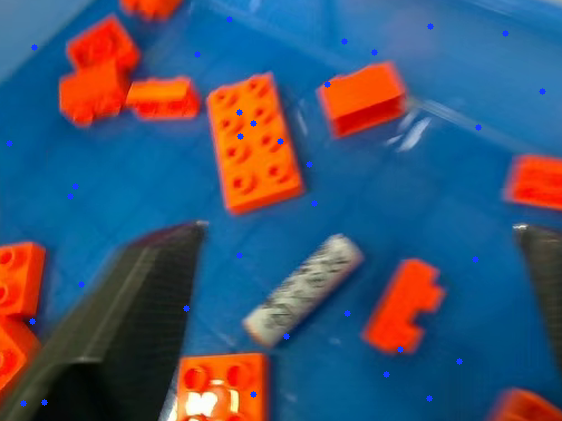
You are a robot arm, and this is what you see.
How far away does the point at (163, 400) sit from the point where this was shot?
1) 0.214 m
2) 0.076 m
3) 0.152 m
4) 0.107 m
2

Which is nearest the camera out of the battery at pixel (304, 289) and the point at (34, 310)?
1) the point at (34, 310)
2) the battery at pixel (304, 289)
2

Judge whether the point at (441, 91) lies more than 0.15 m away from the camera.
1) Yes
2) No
1

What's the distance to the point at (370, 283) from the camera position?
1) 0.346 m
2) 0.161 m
2

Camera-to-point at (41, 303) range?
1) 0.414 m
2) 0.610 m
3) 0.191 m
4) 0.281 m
3

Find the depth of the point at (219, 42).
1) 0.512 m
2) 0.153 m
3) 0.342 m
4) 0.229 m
4

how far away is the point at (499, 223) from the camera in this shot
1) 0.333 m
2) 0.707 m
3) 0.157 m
3

